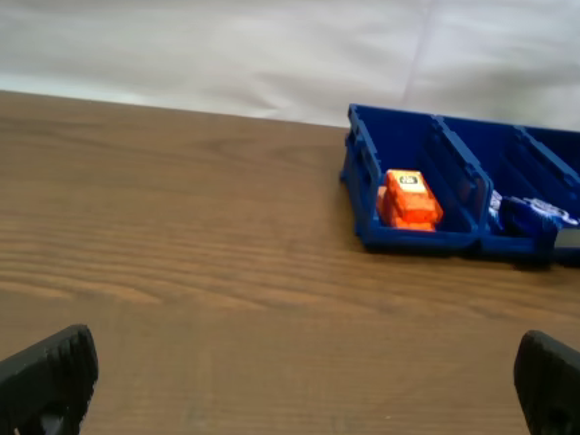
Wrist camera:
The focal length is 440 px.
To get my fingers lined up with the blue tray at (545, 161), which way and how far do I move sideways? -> 22.3cm to the right
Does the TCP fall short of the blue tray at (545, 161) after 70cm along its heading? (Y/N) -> N
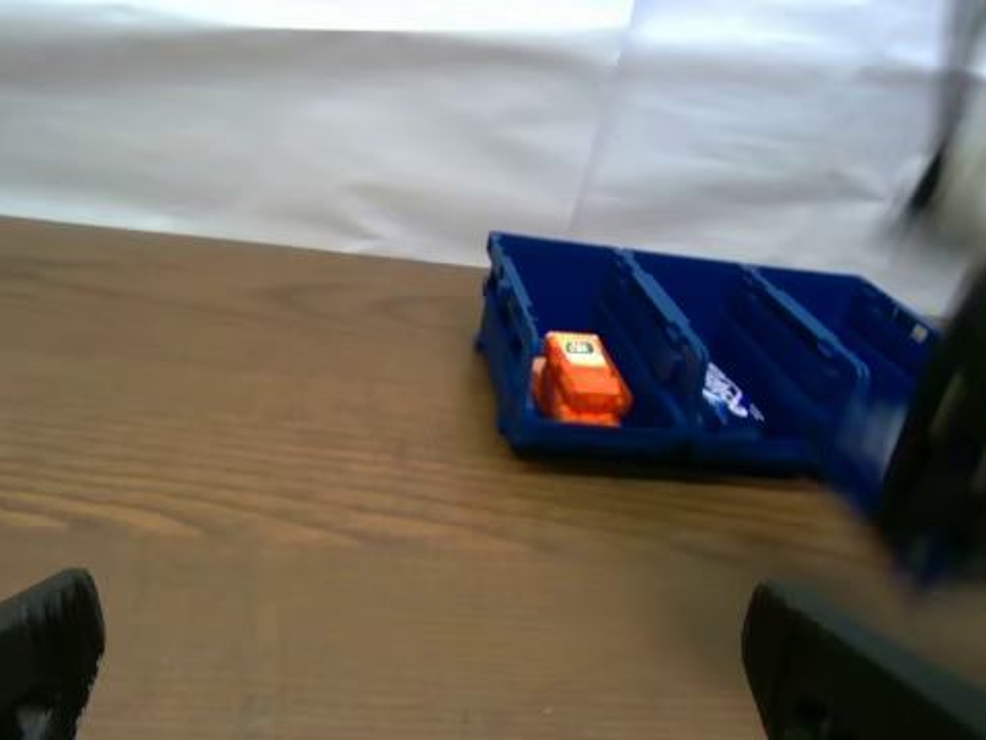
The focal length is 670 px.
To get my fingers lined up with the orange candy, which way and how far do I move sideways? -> 8.0cm to the right
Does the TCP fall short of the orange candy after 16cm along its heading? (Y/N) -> Y
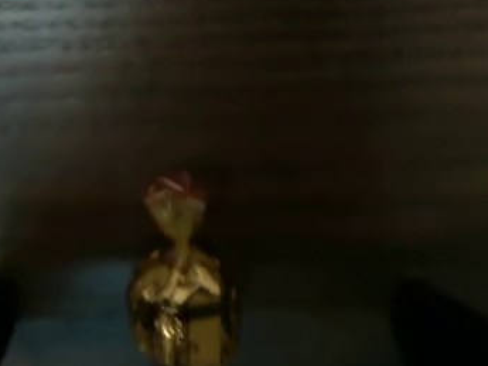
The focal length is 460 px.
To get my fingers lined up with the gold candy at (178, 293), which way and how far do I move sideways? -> 0.5cm to the left
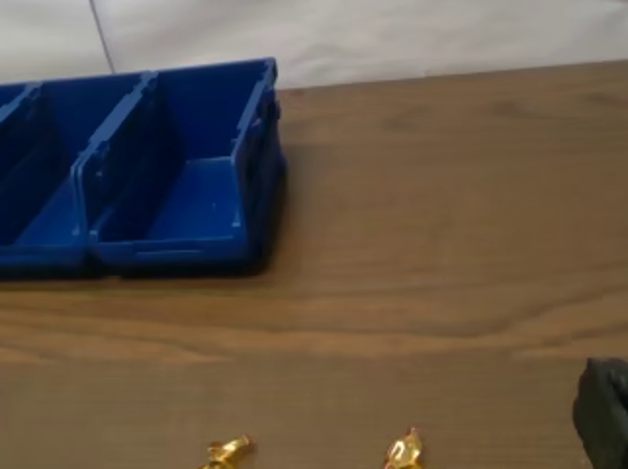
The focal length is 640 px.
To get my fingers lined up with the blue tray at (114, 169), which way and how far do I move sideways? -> 11.3cm to the left
